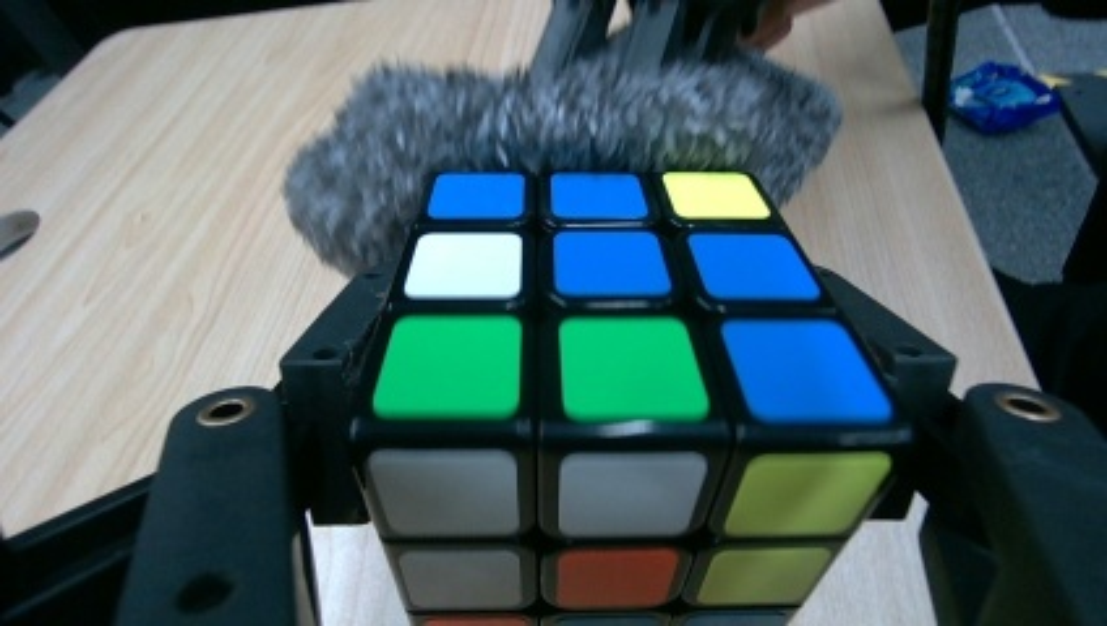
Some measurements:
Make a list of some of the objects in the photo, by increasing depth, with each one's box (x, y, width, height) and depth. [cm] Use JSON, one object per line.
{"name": "gray fluffy object", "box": [285, 50, 556, 226], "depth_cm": 11.6}
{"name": "blue plastic wrapper", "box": [950, 63, 110, 70], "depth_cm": 115.1}

